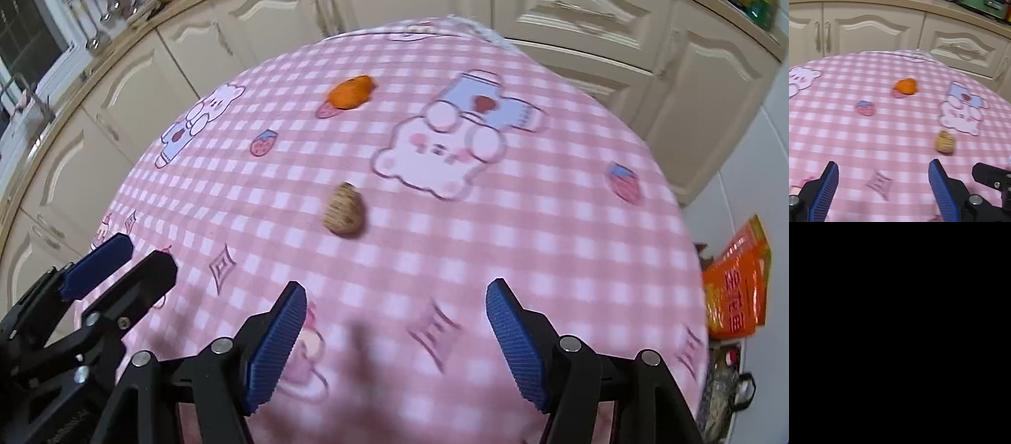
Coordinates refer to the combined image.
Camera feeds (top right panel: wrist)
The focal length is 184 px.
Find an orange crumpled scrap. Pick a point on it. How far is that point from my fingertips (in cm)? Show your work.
Where the fingertips would meet: at (882, 165), depth ~ 13.1 cm
Orange crumpled scrap: at (905, 86), depth ~ 28.6 cm
Forward = object depth - fingertip depth = 28.6 - 13.1 = 15.5 cm
Right of the fingertips ~ 3.7 cm
Down from the fingertips ~ -8.4 cm
Straight-line distance = sqrt(forward**2 + right**2 + down**2) = sqrt(15.5**2 + 3.7**2 + (-8.4)**2) = 18.0 cm
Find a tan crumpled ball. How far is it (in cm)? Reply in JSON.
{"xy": [946, 142], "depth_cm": 20.5}
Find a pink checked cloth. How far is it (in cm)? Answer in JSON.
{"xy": [851, 156], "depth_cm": 19.5}
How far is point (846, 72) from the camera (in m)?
0.311
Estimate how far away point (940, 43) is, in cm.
69.2
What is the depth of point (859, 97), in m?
0.266
